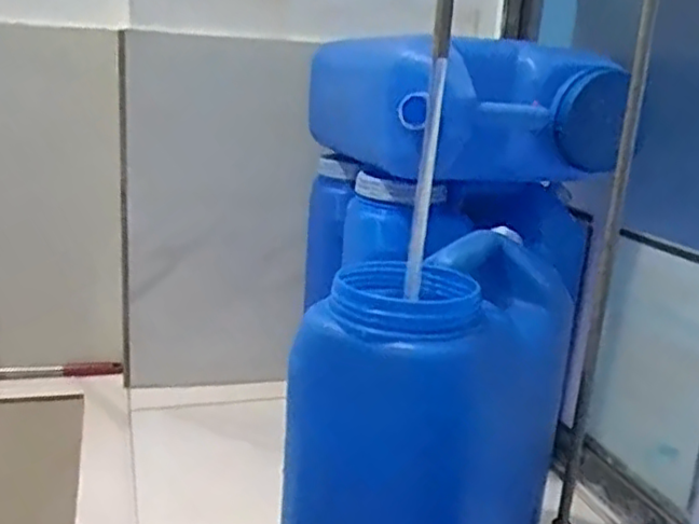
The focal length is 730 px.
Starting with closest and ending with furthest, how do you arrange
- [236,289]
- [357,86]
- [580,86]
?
1. [580,86]
2. [357,86]
3. [236,289]

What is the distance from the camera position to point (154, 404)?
1.216 m

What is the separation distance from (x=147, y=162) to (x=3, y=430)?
0.507 meters

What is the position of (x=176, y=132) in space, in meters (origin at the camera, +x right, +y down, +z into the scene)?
(-0.266, -0.200, 1.123)

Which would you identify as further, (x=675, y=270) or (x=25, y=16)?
(x=25, y=16)

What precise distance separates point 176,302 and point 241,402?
0.214 metres

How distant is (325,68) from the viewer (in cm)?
111.2

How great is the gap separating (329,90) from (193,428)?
58.6cm

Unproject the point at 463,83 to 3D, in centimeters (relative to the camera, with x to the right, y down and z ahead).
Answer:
(12.7, -19.9, 81.1)

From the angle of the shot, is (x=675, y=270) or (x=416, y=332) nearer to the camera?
(x=416, y=332)

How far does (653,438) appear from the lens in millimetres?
939

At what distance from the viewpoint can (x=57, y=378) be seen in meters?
1.284

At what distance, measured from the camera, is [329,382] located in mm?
572

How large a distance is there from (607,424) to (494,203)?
0.334 metres

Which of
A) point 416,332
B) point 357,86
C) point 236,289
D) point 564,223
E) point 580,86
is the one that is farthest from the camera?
point 236,289

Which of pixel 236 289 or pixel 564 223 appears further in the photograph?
pixel 236 289

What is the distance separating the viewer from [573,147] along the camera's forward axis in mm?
908

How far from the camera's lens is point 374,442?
1.958 ft

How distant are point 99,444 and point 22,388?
23.2cm

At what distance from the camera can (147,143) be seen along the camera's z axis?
3.607 feet

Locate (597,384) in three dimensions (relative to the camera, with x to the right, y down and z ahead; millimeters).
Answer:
(331, 164, 976)

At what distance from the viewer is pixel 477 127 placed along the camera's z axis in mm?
847

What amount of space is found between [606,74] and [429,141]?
1.365 ft
